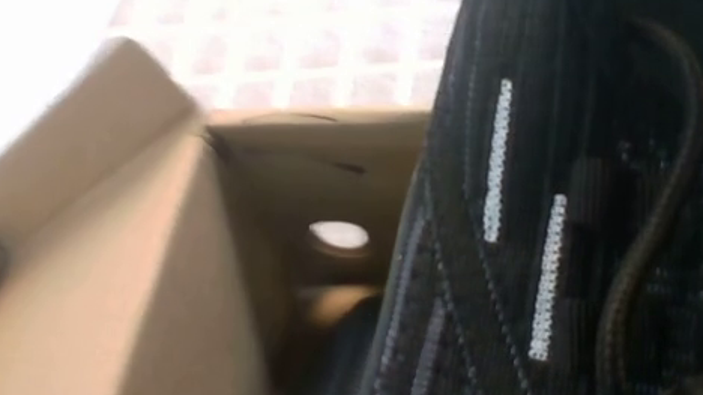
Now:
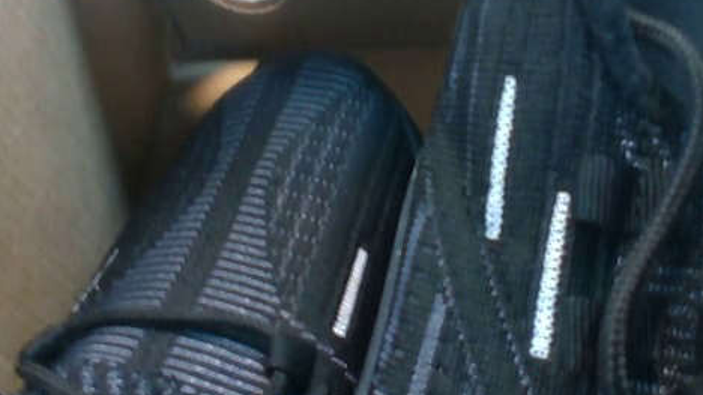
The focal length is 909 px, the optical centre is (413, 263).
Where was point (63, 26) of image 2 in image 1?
[239, 289]
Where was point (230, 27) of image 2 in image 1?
[335, 262]
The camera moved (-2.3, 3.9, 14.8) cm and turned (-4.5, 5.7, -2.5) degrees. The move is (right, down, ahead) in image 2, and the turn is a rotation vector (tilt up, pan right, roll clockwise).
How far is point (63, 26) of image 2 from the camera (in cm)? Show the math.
Same point in image 1: (239, 289)
Lens distortion: small
Without the rotation = (239, 289) rotated by (4.5, -5.7, 2.5) degrees = (143, 207)
Parallax in y = 207 - 26 = 181 px
Pixels from centre = 207 - 263 = -56 px
Depth = (focal length * move down - pixels from centre * move ahead) / parallax = (909 * 3.9 - (-56) * 14.8) / 181 = (3545.1 - (-828.8)) / 181 = 4373.9 / 181 = 24.2 cm
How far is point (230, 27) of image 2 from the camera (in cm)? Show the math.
Same point in image 1: (335, 262)
Lens distortion: small
Without the rotation = (335, 262) rotated by (4.5, -5.7, 2.5) degrees = (244, 184)
Parallax in y = 184 - 27 = 157 px
Pixels from centre = 184 - 263 = -79 px
Depth = (focal length * move down - pixels from centre * move ahead) / parallax = (909 * 3.9 - (-79) * 14.8) / 157 = (3545.1 - (-1169.2)) / 157 = 4714.3 / 157 = 30.0 cm
